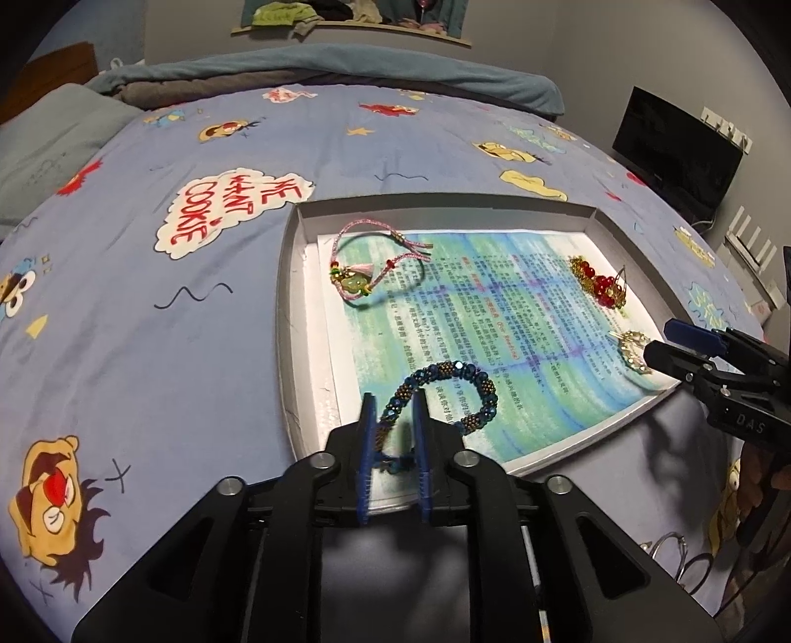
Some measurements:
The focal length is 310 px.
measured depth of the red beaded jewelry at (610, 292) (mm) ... 210
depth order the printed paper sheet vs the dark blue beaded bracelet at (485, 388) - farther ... printed paper sheet
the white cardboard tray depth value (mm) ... 140
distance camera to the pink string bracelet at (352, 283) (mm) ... 189
